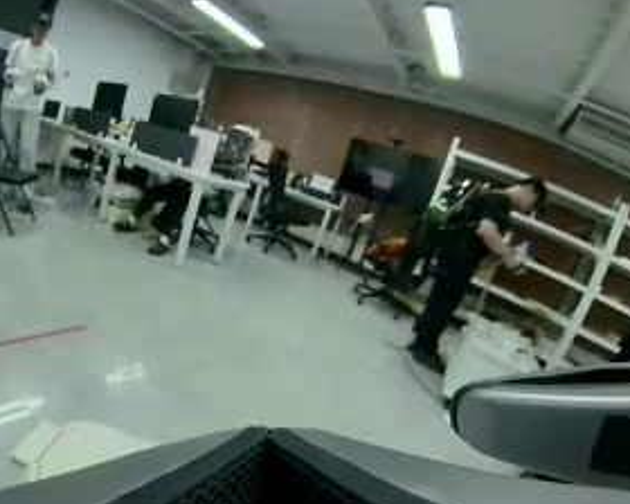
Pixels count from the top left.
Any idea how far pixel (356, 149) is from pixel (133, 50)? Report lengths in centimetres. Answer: Approximately 371.9 centimetres.
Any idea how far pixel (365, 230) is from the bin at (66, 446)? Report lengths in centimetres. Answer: Approximately 432.1 centimetres.
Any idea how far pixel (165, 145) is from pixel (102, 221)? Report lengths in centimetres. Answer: Approximately 104.5 centimetres.
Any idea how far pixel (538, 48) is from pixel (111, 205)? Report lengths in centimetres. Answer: Approximately 415.5 centimetres.
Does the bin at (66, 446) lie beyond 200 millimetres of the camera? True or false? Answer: true
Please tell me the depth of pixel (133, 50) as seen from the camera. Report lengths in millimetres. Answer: About 4341 millimetres.
